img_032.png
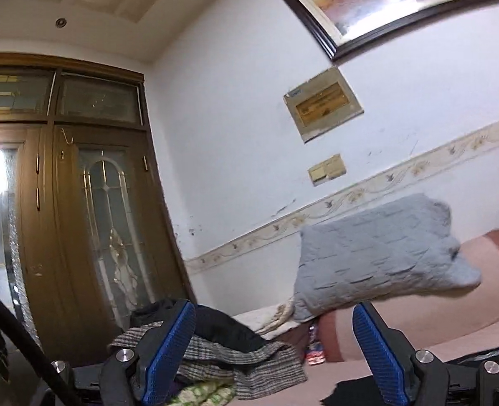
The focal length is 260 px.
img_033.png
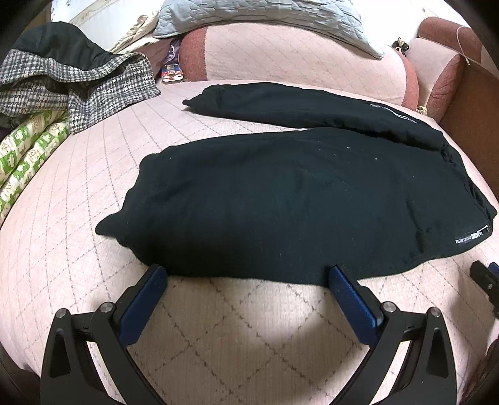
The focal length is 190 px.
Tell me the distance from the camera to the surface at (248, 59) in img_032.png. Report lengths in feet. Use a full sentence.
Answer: The surface at (248, 59) in img_032.png lies at roughly 4.7 ft from the camera.
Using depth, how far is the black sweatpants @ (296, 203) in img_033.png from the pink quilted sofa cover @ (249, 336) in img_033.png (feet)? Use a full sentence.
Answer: The Euclidean distance from the black sweatpants @ (296, 203) in img_033.png to the pink quilted sofa cover @ (249, 336) in img_033.png measures 0.3 ft.
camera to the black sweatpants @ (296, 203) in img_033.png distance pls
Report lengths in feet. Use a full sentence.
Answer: The black sweatpants @ (296, 203) in img_033.png is at a depth of 0.5 ft.
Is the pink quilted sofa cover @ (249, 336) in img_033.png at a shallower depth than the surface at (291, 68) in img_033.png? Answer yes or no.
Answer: Yes
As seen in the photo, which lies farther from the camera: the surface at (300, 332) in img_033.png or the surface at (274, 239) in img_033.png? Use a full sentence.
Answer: Comparing the surface at (274, 239) in img_033.png and the surface at (300, 332) in img_033.png, the more distant object is the surface at (274, 239) in img_033.png.
